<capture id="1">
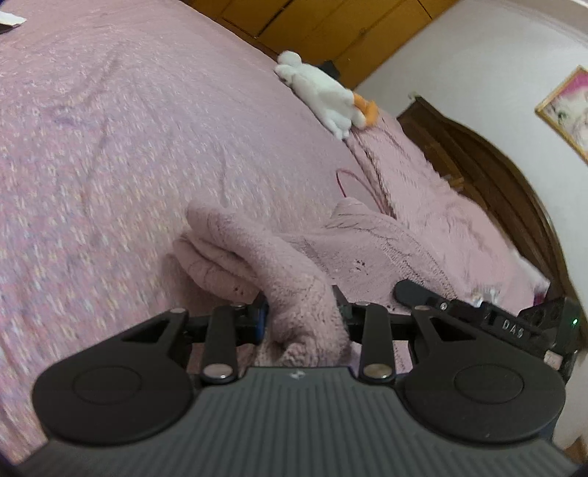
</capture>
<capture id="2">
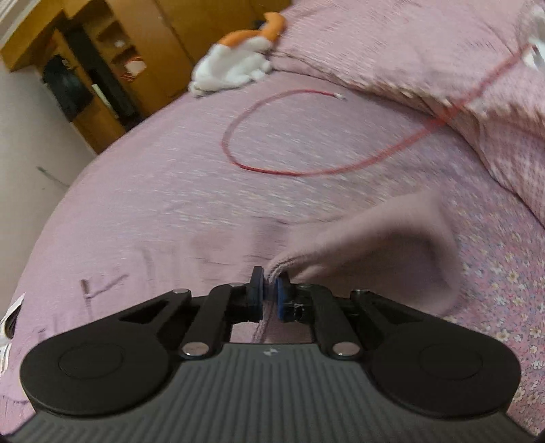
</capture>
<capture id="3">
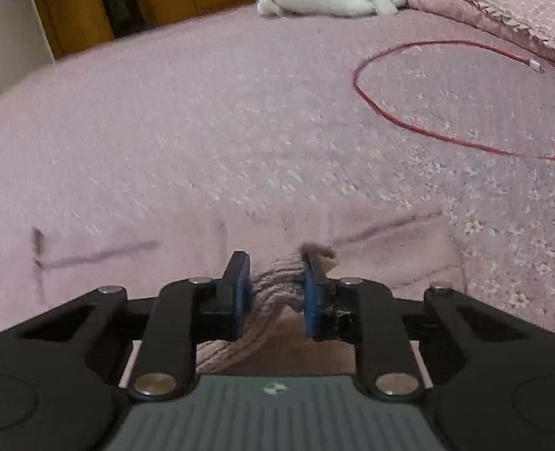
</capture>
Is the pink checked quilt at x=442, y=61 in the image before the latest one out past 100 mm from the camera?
yes
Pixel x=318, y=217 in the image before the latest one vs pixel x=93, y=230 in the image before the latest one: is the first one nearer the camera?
yes
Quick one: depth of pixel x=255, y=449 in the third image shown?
49 mm
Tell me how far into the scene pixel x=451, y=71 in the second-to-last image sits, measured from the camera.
186 mm
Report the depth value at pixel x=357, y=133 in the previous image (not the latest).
342 mm
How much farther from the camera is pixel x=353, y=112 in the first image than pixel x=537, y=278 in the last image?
881 mm
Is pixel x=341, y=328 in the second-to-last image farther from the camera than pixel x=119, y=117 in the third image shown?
no
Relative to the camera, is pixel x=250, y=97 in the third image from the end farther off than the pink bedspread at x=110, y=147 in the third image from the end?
yes
